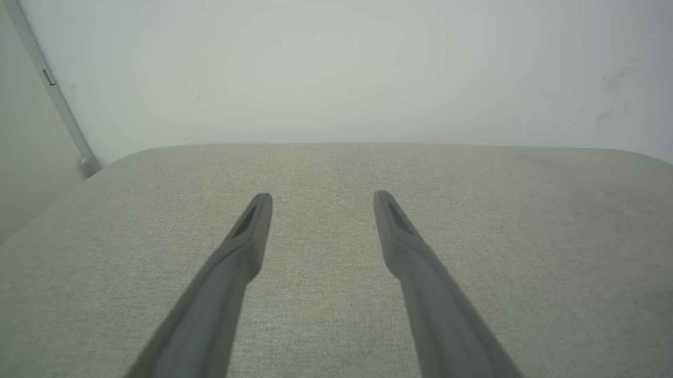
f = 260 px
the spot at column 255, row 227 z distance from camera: 84 millimetres
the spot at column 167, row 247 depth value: 260 millimetres
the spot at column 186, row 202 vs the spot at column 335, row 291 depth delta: 100 millimetres
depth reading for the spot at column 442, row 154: 446 millimetres
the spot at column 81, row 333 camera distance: 189 millimetres
